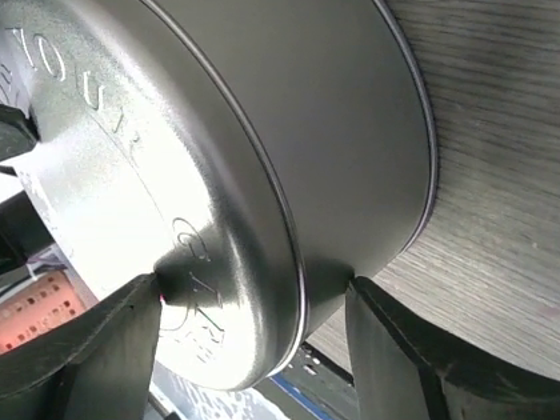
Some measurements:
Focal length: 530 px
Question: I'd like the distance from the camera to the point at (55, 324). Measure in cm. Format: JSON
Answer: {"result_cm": 90}

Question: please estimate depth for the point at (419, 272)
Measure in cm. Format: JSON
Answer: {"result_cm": 18}

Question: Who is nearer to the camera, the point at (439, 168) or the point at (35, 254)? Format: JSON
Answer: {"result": "point at (439, 168)"}

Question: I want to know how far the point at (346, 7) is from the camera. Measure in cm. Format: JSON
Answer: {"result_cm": 13}

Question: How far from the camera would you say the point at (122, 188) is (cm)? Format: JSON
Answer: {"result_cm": 14}

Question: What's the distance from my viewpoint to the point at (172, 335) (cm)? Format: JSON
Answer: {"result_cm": 16}

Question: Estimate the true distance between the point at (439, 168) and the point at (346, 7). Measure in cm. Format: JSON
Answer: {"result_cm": 5}

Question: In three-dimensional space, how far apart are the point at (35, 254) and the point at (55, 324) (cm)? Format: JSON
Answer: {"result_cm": 44}

